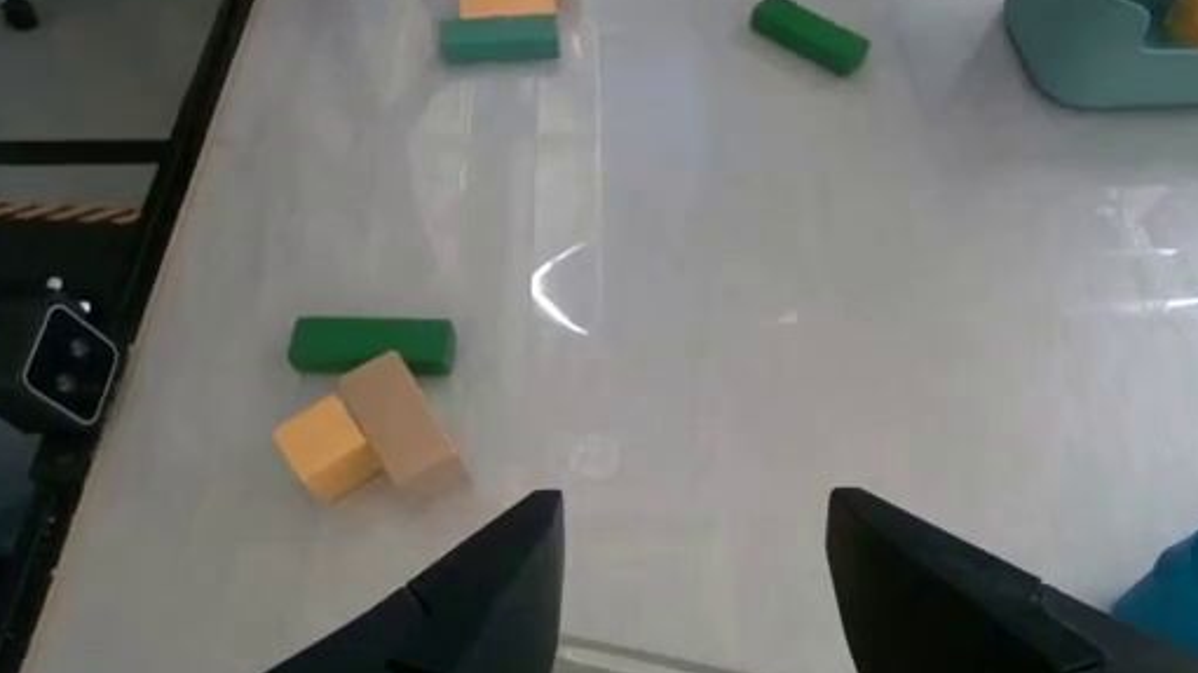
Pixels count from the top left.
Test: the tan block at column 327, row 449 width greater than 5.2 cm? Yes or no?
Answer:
no
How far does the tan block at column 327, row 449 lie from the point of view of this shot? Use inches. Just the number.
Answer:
12.3
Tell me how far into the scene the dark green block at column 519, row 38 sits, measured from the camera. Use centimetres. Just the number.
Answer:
46.5
